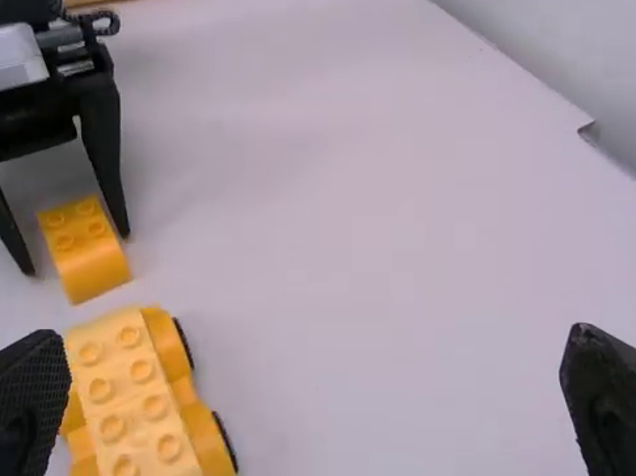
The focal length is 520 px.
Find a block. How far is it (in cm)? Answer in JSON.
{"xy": [88, 256], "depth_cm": 26.0}
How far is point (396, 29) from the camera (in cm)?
48.7
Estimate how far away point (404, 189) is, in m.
0.343
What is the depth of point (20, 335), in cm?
24.8
